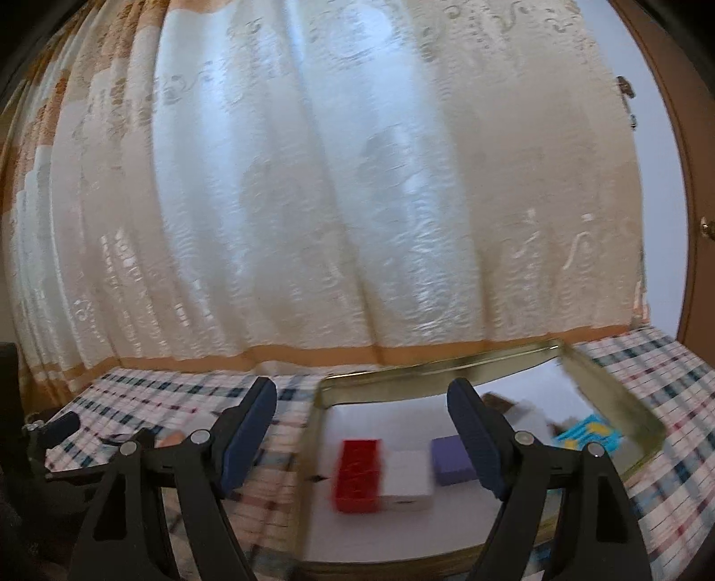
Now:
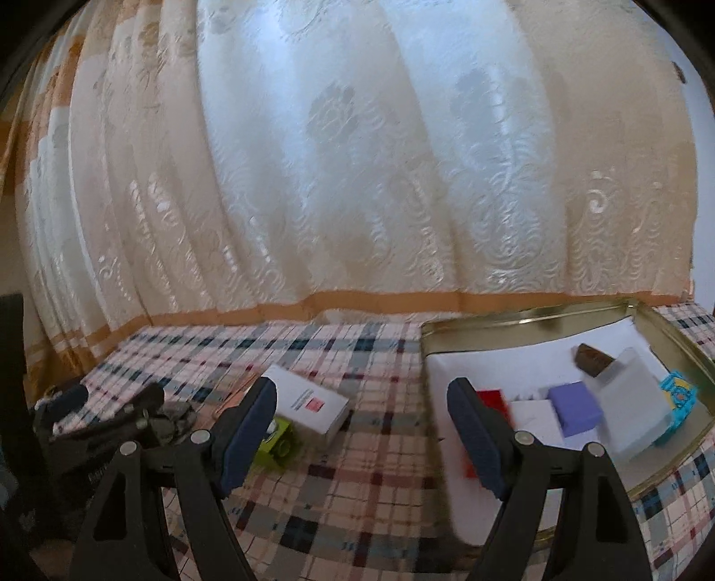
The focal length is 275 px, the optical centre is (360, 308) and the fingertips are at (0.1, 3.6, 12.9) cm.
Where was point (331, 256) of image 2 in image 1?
[263, 315]
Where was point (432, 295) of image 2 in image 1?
[349, 350]
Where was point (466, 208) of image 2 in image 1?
[373, 269]
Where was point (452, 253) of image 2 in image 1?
[363, 312]
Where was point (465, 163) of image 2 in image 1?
[371, 227]
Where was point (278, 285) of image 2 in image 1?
[220, 340]
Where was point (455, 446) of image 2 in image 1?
[335, 485]
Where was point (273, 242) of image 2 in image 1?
[213, 302]
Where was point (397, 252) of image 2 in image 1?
[315, 312]
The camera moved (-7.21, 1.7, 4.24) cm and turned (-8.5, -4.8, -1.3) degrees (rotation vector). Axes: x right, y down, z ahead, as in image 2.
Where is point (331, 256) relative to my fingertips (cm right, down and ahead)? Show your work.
Match in image 1: (263, 315)
Lens distortion: too large to triangulate
Depth ≈ 35.1 cm
Right of the camera = (x − centre x) × depth ÷ focal length = (331 − 360) × 35.1 ÷ 275 = -3.7 cm
Down from the camera = (y − centre y) × depth ÷ focal length = (256 − 308) × 35.1 ÷ 275 = -6.6 cm
From the fingertips = (right, down, depth) − fingertips = (-3.7, -6.6, 35.1) − (0.1, 3.6, 12.9) = (-3.8, -10.2, 22.2) cm
Is that point where the fingertips would close? no
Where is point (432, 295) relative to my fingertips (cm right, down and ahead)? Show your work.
Match in image 1: (349, 350)
Lens distortion: small
Without the rotation = (349, 350) rotated by (8.5, 4.8, 1.3) degrees = (372, 309)
Disparity in x = 372 − 432 = -60 px
Pixels from centre = 372 − 360 = 12 px
Depth = (focal length × move right − pixels from centre × move ahead) ÷ disparity = (275 × (-7.21) − 12 × 4.24) ÷ (-60) = (-1982.75 − 50.88) ÷ (-60) = -2033.63 ÷ (-60) = 33.9 cm
Right of the camera ≈ 9.1 cm
Down from the camera ≈ -1.7 cm
From the fingertips = (right, down, depth) − fingertips = (9.1, -1.7, 33.9) − (0.1, 3.6, 12.9) = (9.0, -5.3, 21.0) cm
Is that point where the fingertips would close? no
